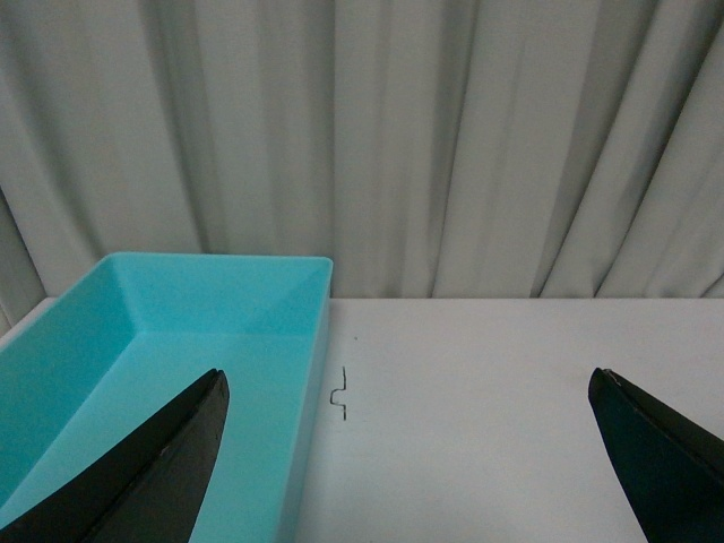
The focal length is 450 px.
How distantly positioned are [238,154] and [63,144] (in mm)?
191

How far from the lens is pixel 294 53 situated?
42.3 cm

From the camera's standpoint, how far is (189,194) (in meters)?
0.502

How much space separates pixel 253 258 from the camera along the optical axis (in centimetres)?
46.8

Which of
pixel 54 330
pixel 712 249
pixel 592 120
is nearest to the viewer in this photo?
pixel 54 330

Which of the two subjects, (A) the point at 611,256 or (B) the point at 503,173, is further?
(A) the point at 611,256

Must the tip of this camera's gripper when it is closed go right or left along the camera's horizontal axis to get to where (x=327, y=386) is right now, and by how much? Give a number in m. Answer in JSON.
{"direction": "left", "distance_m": 0.044}

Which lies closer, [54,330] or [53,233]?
[54,330]

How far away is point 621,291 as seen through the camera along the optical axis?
1.945ft

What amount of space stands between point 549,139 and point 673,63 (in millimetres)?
131

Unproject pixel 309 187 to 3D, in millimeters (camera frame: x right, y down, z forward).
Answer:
(-58, -100, 499)

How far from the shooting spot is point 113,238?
1.788 feet

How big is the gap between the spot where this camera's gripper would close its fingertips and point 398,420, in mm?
341

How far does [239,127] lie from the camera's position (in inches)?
17.95

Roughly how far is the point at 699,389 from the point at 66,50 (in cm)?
71.5

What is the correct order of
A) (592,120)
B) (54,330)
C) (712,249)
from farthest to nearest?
(712,249) → (592,120) → (54,330)

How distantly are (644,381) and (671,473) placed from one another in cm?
46.7

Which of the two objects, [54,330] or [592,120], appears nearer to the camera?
[54,330]

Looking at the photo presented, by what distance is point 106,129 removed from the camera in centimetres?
46.7

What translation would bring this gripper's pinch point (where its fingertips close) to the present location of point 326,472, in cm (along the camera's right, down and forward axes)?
(-3.8, 14.0, 27.2)

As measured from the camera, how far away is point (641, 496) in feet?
0.279

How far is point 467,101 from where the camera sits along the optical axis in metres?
0.437

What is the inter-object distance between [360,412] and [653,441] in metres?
0.367

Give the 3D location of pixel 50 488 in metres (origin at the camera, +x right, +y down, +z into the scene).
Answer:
(-0.247, 0.167, 0.355)

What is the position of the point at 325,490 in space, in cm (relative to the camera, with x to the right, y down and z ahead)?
(-2.9, 17.0, 36.0)

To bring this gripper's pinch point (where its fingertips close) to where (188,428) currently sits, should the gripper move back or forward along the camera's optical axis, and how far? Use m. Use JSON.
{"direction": "back", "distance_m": 0.021}

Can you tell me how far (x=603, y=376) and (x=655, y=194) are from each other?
0.506 metres
